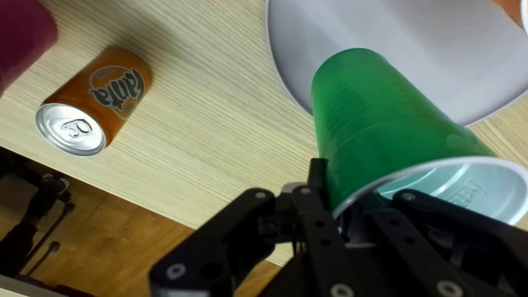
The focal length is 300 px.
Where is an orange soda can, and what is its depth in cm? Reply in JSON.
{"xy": [83, 114], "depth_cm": 23.0}
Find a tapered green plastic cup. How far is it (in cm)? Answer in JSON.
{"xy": [394, 147], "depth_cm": 12.0}
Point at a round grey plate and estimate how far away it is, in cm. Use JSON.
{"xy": [453, 43], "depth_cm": 27.3}
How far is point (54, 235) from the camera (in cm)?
189.8
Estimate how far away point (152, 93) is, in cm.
33.4
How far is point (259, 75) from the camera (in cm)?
31.1
